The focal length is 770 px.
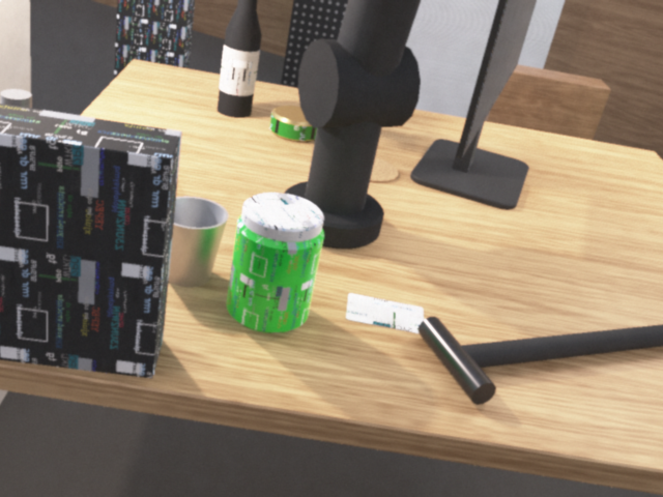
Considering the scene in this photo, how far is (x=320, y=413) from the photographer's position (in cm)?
68.8

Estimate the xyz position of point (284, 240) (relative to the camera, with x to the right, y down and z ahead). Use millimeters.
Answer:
(-45, -7, 725)

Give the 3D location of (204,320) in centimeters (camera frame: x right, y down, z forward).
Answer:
(-12.9, 7.3, 77.9)

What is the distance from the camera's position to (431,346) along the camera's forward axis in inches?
31.25

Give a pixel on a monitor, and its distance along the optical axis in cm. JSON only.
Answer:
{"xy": [486, 167], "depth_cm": 128.4}

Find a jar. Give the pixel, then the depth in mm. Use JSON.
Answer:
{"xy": [275, 262], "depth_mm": 732}

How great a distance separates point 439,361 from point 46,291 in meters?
0.391

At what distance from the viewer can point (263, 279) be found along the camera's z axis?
742 millimetres

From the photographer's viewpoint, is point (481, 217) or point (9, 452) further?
point (9, 452)

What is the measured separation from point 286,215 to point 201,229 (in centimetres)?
9.8

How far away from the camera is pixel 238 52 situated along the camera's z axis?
1.251 metres

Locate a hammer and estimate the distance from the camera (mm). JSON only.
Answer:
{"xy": [538, 350], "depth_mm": 806}

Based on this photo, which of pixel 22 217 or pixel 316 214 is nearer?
pixel 22 217

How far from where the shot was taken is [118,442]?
5.375 feet

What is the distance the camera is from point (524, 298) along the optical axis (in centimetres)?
93.9

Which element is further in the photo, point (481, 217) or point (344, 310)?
point (481, 217)

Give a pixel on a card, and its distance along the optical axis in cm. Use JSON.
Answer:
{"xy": [383, 313], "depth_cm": 85.1}

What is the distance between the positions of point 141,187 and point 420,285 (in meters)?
0.424

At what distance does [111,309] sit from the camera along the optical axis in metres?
0.648

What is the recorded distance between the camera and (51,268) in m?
0.627

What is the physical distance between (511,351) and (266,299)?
0.257m
